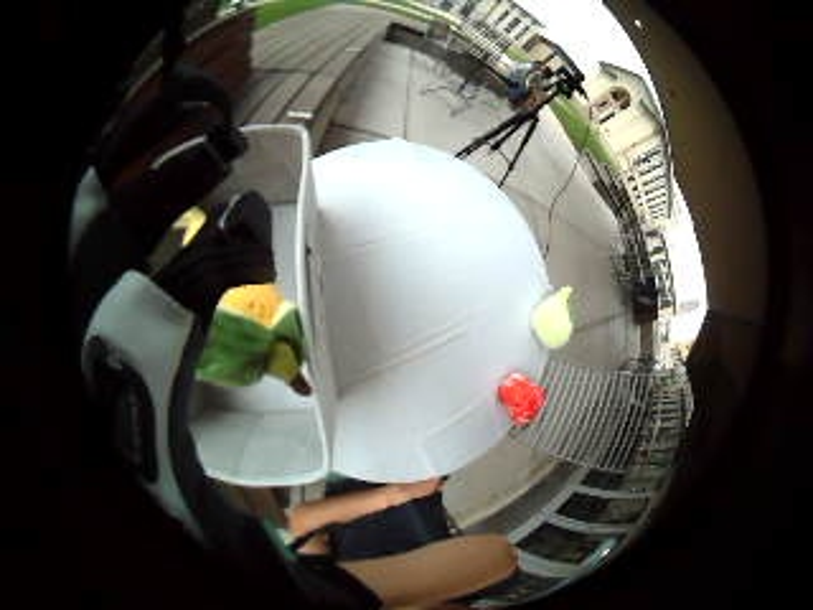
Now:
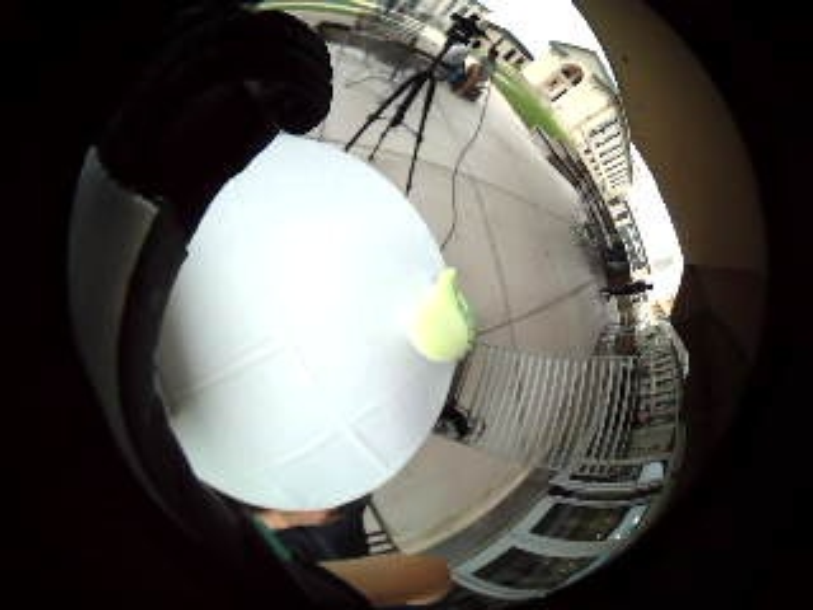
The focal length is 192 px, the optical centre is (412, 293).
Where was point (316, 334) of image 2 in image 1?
[476, 329]
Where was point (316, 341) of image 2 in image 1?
[476, 335]
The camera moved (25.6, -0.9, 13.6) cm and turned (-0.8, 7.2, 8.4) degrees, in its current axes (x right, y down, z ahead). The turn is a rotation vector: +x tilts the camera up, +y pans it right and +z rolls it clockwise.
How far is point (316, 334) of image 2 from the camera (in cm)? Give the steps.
Match in image 1: (476, 329)
Lens distortion: too large to triangulate
Depth by eye ≈ 28.8 cm
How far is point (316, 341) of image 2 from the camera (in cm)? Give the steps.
Match in image 1: (476, 335)
Lens distortion: too large to triangulate
Depth by eye ≈ 28.6 cm
